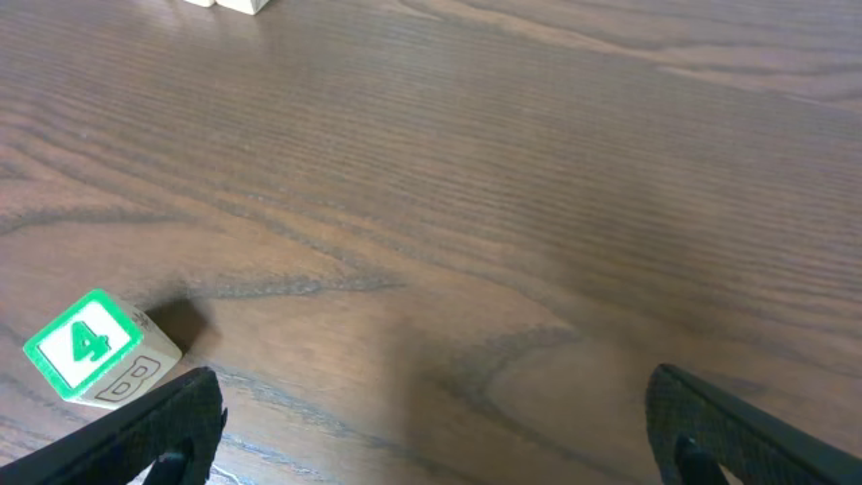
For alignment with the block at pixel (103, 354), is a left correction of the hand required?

Yes.

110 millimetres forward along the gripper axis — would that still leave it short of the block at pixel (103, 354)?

No.

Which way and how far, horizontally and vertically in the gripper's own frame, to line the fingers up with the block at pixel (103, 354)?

Left by 111 millimetres and down by 26 millimetres.

